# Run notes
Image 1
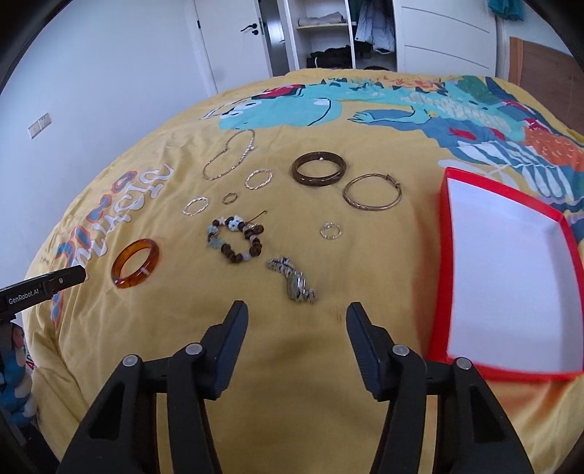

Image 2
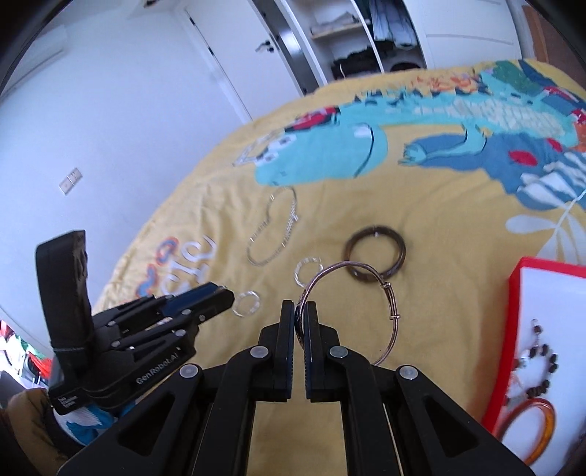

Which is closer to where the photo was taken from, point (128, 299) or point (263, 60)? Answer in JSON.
{"result": "point (128, 299)"}
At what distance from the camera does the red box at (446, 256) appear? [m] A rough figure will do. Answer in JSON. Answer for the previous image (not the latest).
{"result_m": 0.15}
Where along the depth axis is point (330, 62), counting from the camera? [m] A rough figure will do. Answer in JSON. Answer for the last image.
{"result_m": 1.17}
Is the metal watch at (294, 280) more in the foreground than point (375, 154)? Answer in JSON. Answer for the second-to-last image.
{"result": true}
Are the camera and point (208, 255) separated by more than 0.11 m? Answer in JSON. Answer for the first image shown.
{"result": true}
